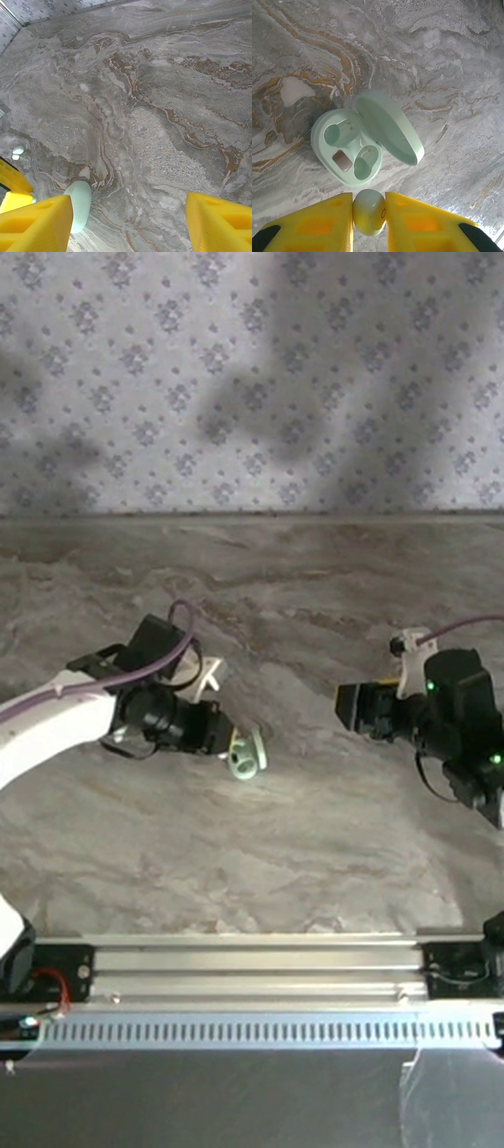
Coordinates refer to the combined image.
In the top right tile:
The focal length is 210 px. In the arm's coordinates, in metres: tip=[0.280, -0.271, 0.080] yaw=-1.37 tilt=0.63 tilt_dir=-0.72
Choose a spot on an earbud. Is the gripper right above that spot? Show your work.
Earbud: pixel (369, 216)
Where the gripper would land: (367, 203)
Offset right in the image ≈ -0.006 m
Offset up in the image ≈ 0.001 m
Image right, in the arm's axes = (cos(yaw), sin(yaw)) = (cos(-1.37), sin(-1.37)) = (0.199, -0.980)
Image up, in the arm's axes = (-sin(yaw), cos(yaw)) = (0.980, 0.199)
Move = offset right × image right + offset up × image up = -0.006 × (0.199, -0.980) + 0.001 × (0.980, 0.199) = (0.000, 0.006) m
Goal = tip + move = (0.280, -0.271) + (0.000, 0.006) = (0.280, -0.265) m
Distance to move = √(0.000² + 0.006²) = 0.006 m
Lined up (within 0.02 m)? 0.006 < 0.02, so yes
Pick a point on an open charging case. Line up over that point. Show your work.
Open charging case: pixel (346, 150)
Where the gripper would land: (367, 203)
Offset right in the image ≈ 0.010 m, ignoring height (the point only appears left of the landing spot because of the viewpoint)
Offset up in the image ≈ 0.016 m
Image right, in the arm's axes = (cos(yaw), sin(yaw)) = (cos(-1.37), sin(-1.37)) = (0.199, -0.980)
Image up, in the arm's axes = (-sin(yaw), cos(yaw)) = (0.980, 0.199)
Move = offset right × image right + offset up × image up = 0.010 × (0.199, -0.980) + 0.016 × (0.980, 0.199) = (0.018, -0.007) m
Goal = tip + move = (0.280, -0.271) + (0.018, -0.007) = (0.298, -0.278) m
Distance to move = √(0.018² + (-0.007)²) = 0.019 m
Lined up already (within 0.02 m)? 0.019 < 0.02, so yes
